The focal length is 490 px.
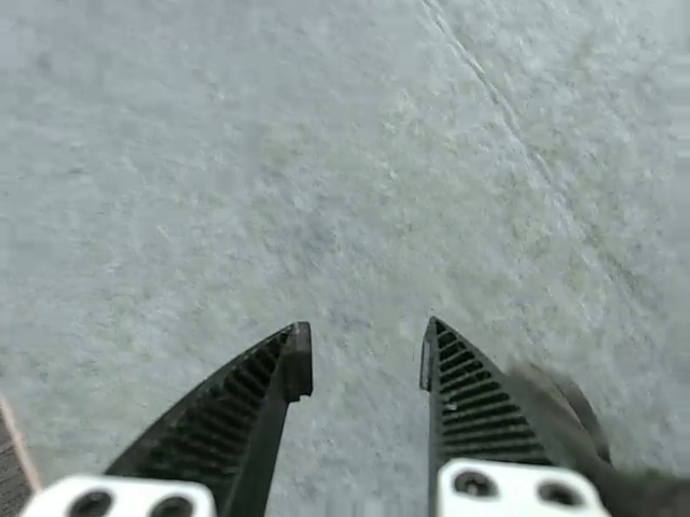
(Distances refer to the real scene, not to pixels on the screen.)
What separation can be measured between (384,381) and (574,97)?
0.196 metres

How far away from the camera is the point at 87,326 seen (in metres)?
0.256

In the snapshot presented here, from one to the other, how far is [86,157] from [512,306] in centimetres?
24.7

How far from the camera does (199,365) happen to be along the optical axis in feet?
0.824

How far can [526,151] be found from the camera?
27.7 centimetres

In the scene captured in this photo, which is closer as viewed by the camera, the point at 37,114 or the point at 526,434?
the point at 526,434

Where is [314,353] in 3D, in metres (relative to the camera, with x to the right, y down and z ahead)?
(-0.010, 0.051, 0.253)

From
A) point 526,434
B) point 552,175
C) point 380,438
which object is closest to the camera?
point 526,434

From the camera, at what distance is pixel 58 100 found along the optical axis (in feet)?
0.934

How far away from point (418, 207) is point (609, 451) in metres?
0.154

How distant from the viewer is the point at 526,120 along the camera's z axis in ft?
0.925

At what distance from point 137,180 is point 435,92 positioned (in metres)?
0.176

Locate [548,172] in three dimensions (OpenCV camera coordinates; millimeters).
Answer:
(119, -45, 275)

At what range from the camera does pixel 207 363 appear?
25.2 cm

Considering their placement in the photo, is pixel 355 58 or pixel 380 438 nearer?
pixel 380 438

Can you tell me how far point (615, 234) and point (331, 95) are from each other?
17.5 cm

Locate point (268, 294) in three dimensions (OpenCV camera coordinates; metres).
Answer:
(-0.034, 0.021, 0.259)

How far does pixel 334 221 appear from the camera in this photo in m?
0.269

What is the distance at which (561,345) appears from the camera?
254 mm

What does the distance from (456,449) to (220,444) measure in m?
0.042

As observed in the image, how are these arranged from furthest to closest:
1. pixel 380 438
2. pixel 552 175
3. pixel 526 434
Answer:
1. pixel 552 175
2. pixel 380 438
3. pixel 526 434

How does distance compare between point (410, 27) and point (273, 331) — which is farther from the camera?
point (410, 27)

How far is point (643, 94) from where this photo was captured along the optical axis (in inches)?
11.26
